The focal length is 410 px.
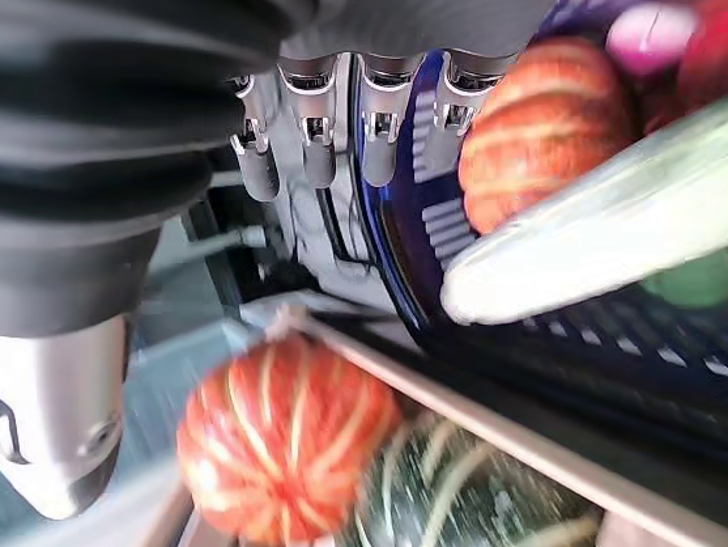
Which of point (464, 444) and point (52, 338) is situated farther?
point (464, 444)

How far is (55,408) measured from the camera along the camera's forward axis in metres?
0.07

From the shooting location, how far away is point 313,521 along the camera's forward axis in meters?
0.39

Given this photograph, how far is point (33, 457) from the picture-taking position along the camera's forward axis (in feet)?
0.25

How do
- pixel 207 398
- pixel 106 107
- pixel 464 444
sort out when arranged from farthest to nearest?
pixel 207 398
pixel 464 444
pixel 106 107

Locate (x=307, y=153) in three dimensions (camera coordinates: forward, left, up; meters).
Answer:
(0.155, 0.021, 0.045)

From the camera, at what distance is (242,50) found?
0.189ft

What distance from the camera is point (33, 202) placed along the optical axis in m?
0.05

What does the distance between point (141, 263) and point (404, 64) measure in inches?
3.57

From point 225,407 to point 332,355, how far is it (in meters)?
0.12

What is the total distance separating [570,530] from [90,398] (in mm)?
279

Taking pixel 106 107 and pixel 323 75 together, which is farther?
pixel 323 75

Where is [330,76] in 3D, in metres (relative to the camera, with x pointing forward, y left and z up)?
(0.122, 0.010, 0.057)

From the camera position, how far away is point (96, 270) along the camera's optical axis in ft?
0.20

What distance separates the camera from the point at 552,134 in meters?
0.33

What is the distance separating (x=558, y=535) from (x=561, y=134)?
0.28 m

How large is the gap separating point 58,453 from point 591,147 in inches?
14.04

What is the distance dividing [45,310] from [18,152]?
26mm

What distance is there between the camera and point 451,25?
86 millimetres

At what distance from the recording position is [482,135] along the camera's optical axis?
0.35 m

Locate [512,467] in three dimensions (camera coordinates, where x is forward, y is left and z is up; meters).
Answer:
(0.283, -0.101, -0.132)

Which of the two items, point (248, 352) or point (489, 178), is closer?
point (489, 178)

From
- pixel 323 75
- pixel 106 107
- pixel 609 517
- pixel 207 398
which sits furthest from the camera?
pixel 207 398
